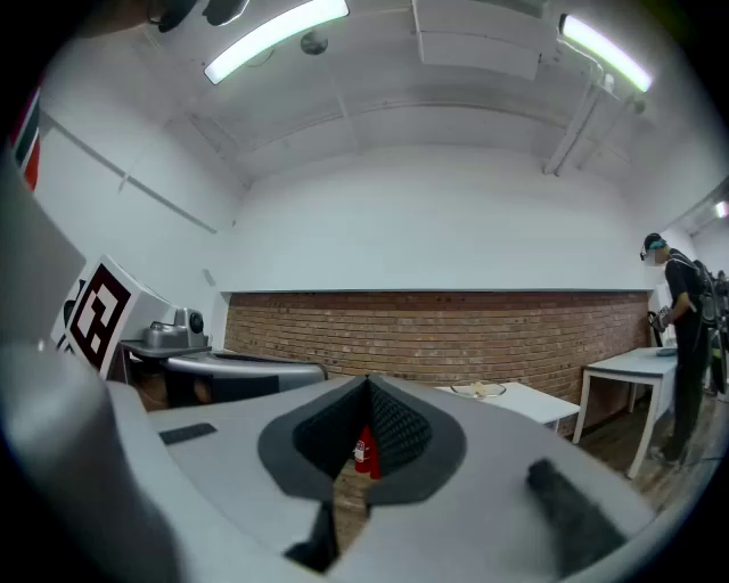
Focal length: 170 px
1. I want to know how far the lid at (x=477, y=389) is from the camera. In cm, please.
83.2 centimeters
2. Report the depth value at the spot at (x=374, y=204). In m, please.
1.488 meters
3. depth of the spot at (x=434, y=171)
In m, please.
1.449 meters
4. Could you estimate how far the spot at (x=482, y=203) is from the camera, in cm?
126.3 centimeters
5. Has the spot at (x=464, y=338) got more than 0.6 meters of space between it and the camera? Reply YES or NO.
YES
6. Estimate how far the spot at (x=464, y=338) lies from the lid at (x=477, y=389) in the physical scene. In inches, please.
16.6 inches
